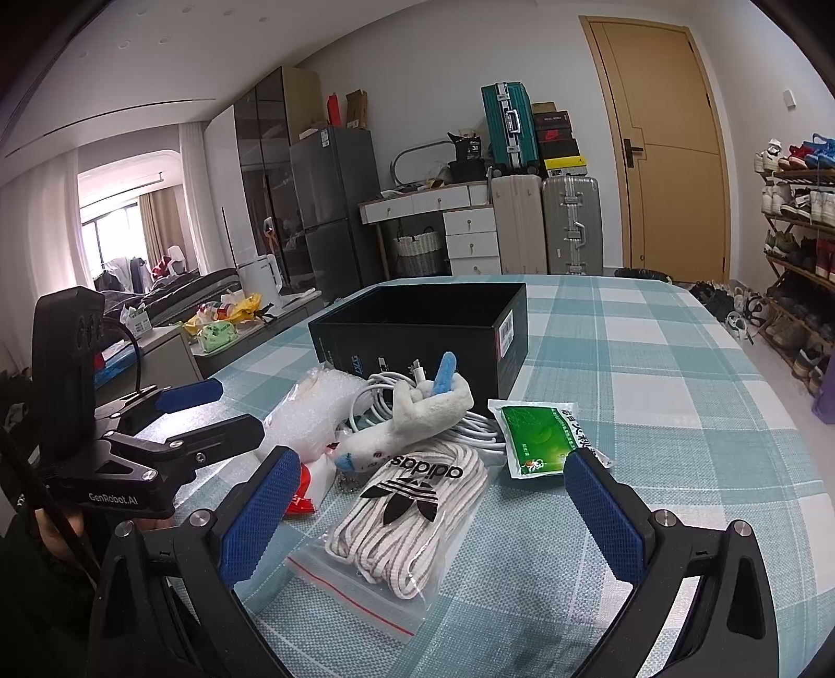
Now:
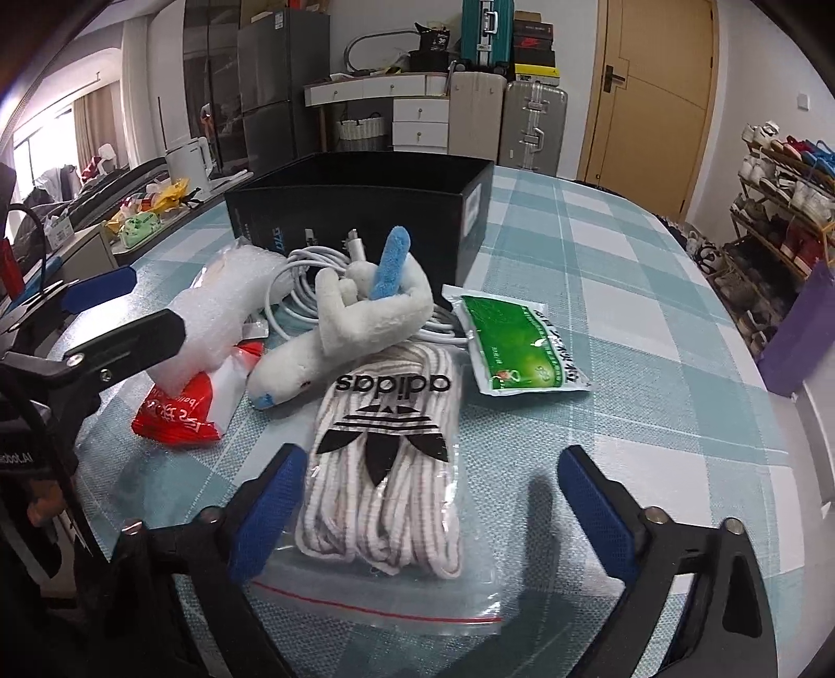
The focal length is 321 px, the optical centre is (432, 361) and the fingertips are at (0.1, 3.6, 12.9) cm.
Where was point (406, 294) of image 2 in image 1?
[453, 391]
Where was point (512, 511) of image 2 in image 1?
[539, 563]
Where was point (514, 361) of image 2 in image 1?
[540, 452]
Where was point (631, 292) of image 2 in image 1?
[657, 375]
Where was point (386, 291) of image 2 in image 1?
[440, 390]
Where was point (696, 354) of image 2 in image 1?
[719, 416]
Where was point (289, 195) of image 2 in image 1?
[361, 330]
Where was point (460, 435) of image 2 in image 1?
[498, 510]
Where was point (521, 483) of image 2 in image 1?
[547, 542]
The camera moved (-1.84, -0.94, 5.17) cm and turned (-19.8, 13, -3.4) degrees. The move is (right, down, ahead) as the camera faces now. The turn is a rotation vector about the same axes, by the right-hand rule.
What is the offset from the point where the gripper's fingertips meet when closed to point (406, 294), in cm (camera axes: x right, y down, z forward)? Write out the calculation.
In image 1: (453, 391)
Lens distortion: small
Corrected for the turn = (453, 391) rotated by (19.8, -13, 3.4) degrees = (380, 276)
Parallax in x = 380 - 406 = -26 px
Pixels from centre = 380 - 432 = -52 px
Depth = (focal length * move right - pixels from centre * move ahead) / parallax = (321 * (-1.84) - (-52) * 5.17) / (-26) = (-590.64 - (-268.84)) / (-26) = -321.8 / (-26) = 12.4 cm
Right of the camera = (x - centre x) * depth / focal length = (406 - 432) * 12.4 / 321 = -1.0 cm
Down from the camera = (y - centre y) * depth / focal length = (294 - 361) * 12.4 / 321 = -2.6 cm
Offset = (right, down, depth) - fingertips = (-1.0, -2.6, 12.4) - (0.1, 3.6, 12.9) = (-1.1, -6.2, -0.5) cm
Between the fingers? no
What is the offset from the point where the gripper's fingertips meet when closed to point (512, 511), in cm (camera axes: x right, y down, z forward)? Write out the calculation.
In image 1: (539, 563)
Lens distortion: too large to triangulate
Depth by eye ~ 12.2 cm
Right of the camera ~ 3.4 cm
Down from the camera ~ 6.3 cm
Offset = (right, down, depth) - fingertips = (3.4, 6.3, 12.2) - (0.1, 3.6, 12.9) = (3.3, 2.7, -0.7) cm
Between the fingers? no
